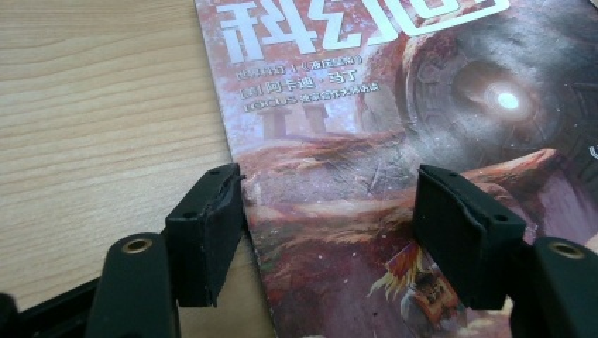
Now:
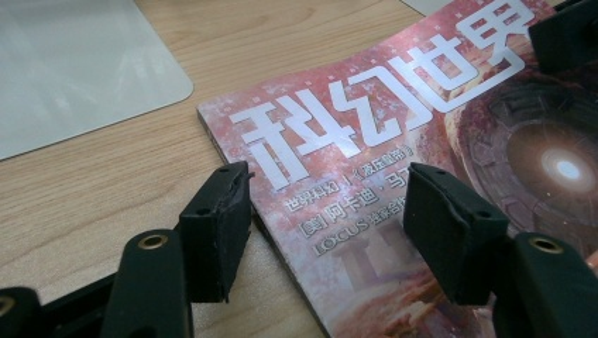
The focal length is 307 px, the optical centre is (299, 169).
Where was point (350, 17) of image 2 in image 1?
out of view
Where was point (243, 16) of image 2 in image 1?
out of view
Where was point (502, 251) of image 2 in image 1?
on the gripper
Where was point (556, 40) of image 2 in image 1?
out of view
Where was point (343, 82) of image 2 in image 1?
out of view
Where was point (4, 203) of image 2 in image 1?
out of view
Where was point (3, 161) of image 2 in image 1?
out of view
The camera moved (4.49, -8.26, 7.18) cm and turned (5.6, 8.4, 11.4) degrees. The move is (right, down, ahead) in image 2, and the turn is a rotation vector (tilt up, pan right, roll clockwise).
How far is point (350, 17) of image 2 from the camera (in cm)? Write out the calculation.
Match in image 1: out of view, so can't triangulate
Depth by eye ≈ 19.9 cm
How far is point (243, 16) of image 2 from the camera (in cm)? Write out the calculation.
Match in image 1: out of view, so can't triangulate
Depth by eye ≈ 18.4 cm
